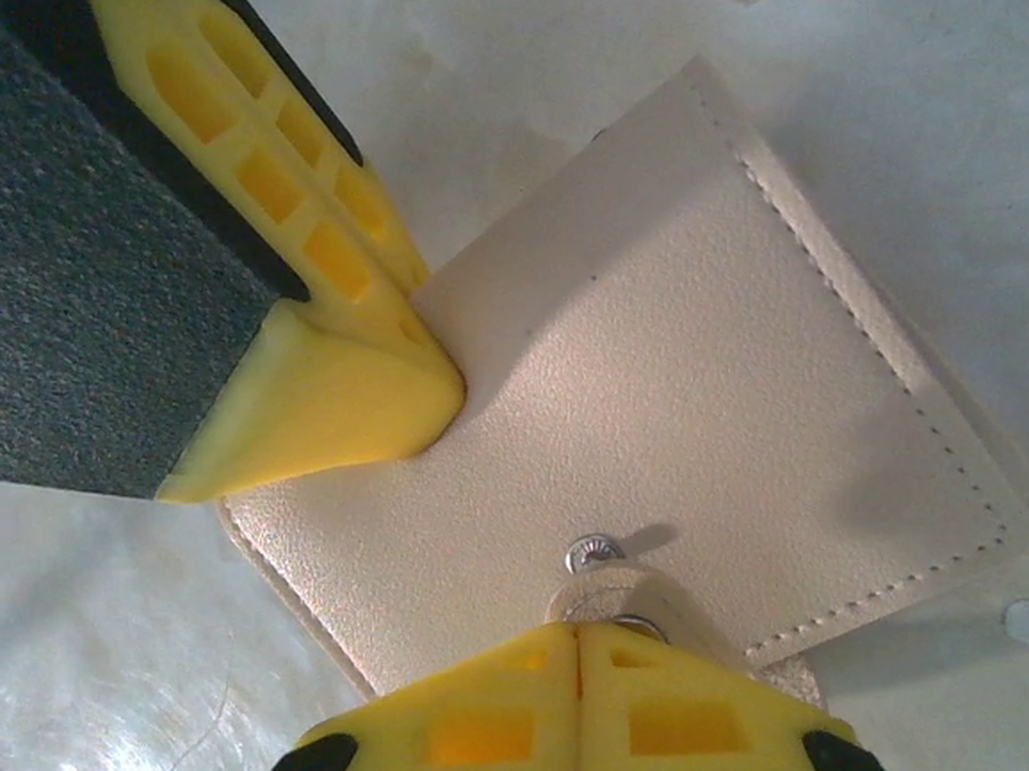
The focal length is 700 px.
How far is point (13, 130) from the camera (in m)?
0.058
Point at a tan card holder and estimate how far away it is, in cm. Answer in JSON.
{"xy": [702, 392], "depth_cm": 9.3}
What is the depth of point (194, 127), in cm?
7.3
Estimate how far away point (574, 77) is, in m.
0.128
